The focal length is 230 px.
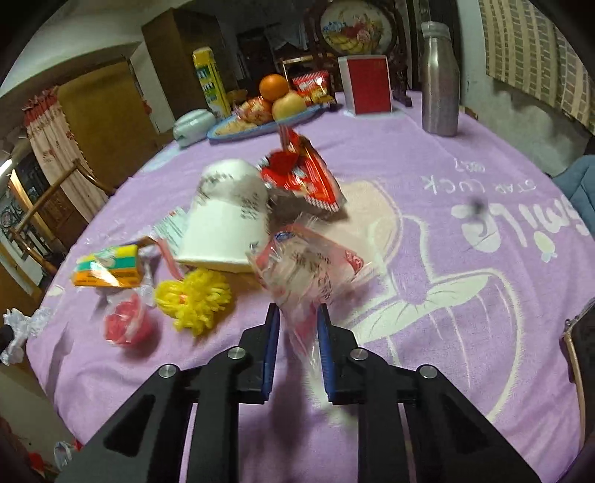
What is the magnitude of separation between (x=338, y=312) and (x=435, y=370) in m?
0.084

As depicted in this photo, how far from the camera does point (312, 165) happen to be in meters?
0.218

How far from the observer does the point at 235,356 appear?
0.076 m

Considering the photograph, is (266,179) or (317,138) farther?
(317,138)

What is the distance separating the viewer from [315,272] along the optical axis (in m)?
0.125

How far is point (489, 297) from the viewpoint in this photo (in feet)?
0.394

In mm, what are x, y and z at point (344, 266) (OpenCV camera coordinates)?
(27, 8, 134)

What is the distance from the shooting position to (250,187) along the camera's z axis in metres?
0.165

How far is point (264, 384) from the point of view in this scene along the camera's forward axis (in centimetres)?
6.8

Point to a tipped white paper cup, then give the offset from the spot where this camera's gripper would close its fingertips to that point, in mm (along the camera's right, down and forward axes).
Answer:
(223, 219), offset (-54, -60, 23)

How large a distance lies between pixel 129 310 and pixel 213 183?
125 millimetres

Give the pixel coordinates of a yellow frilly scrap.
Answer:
(195,297)

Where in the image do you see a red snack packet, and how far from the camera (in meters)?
(301,174), 0.217 meters

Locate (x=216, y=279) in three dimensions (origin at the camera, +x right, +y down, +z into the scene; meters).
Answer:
(-0.059, 0.019, 0.154)

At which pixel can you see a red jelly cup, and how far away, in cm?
[126, 327], 13.5 cm

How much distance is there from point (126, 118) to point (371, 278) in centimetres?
267.4

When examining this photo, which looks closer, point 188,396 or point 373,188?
point 188,396

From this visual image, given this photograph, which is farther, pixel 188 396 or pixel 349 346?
pixel 349 346

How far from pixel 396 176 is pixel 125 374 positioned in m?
0.341

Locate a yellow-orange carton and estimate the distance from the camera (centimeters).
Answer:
(108, 269), 18.1 centimeters

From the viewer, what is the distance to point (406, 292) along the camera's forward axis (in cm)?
14.3

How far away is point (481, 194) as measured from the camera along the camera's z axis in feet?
0.627
